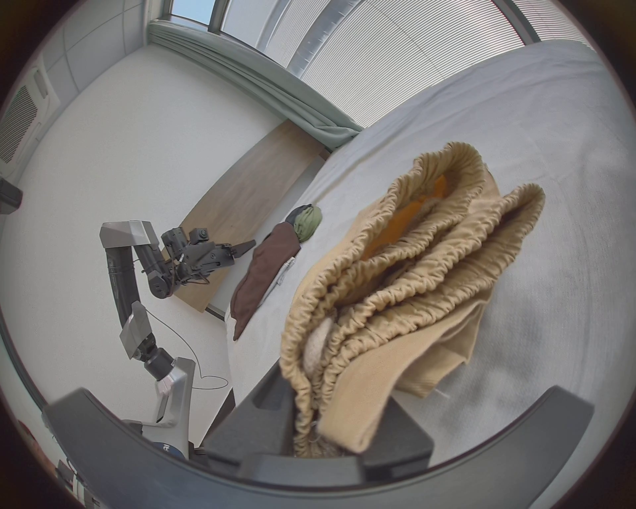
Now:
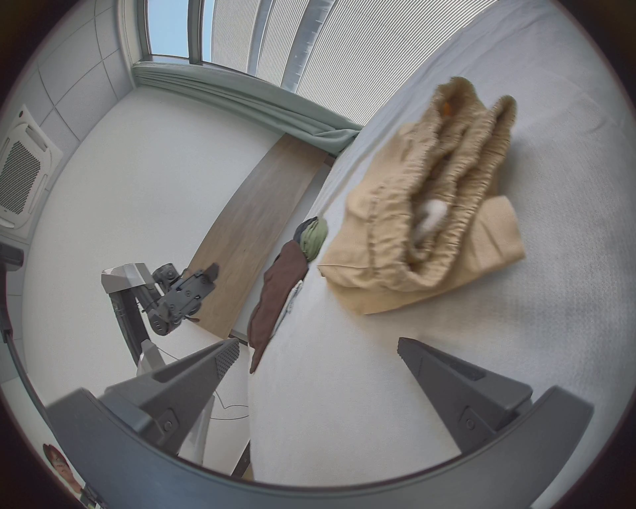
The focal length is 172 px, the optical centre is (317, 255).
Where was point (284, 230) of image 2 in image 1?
[272, 213]
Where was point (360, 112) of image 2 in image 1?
[362, 114]
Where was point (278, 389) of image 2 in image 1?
[272, 345]
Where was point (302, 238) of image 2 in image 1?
[296, 221]
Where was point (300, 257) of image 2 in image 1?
[293, 238]
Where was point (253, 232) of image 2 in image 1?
[242, 210]
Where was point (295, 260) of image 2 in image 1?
[287, 239]
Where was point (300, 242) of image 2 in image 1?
[295, 224]
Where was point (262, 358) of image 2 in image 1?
[247, 325]
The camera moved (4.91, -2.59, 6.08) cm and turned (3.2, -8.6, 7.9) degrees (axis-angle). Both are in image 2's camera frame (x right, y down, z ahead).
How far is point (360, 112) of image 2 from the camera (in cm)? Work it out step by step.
Match in image 1: (362, 114)
Lens distortion: too large to triangulate
Depth by eye ≈ 91.0 cm
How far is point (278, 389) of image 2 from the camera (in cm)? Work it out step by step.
Match in image 1: (272, 345)
Lens distortion: too large to triangulate
Depth by eye ≈ 23.6 cm
